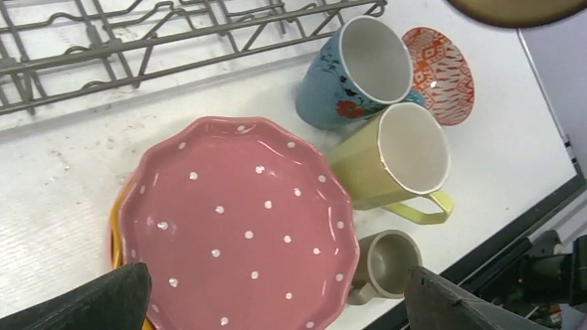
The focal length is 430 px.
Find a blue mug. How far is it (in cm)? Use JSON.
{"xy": [350, 96], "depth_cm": 37.1}
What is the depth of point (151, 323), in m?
0.299
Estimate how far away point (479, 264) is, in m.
0.543
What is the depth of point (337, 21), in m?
0.500
